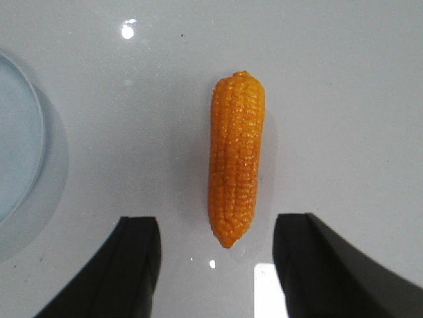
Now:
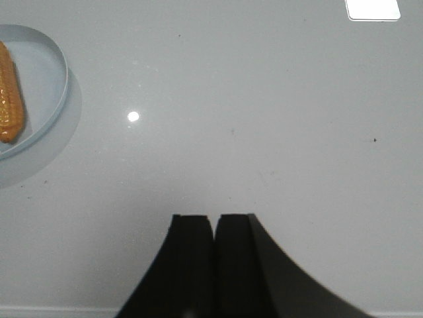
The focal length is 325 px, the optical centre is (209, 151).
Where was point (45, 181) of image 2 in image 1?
[42, 260]
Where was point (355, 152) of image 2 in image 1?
[415, 202]
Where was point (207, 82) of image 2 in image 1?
hidden
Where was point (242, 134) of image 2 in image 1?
[273, 183]
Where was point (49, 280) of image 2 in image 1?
out of view
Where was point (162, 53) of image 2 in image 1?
[160, 68]
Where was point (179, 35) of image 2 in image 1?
[180, 36]
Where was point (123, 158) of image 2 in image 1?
hidden
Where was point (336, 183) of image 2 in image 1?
[390, 244]
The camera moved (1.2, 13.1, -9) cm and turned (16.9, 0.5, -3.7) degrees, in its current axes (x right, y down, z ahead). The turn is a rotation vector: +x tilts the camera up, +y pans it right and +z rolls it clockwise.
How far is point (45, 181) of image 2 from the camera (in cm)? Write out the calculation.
In image 1: (42, 260)
Lens distortion: small
Corrected for the turn = (42, 260) rotated by (-16.9, -0.5, 3.7) degrees = (0, 369)
Parallax in y = 369 - 181 = 188 px
Pixels from centre = 369 - 151 = 218 px
Depth = (focal length * move down - pixels from centre * move ahead) / parallax = (325 * 13.1 - 218 * (-9)) / 188 = (4257.5 - (-1962)) / 188 = 6219.5 / 188 = 33.1 cm
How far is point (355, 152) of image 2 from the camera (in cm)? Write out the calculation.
In image 1: (415, 202)
Lens distortion: small
Corrected for the turn = (415, 202) rotated by (-16.9, -0.5, 3.7) degrees = (425, 323)
Parallax in y = 323 - 152 = 171 px
Pixels from centre = 323 - 151 = 172 px
Depth = (focal length * move down - pixels from centre * move ahead) / parallax = (325 * 13.1 - 172 * (-9)) / 171 = (4257.5 - (-1548)) / 171 = 5805.5 / 171 = 34.0 cm
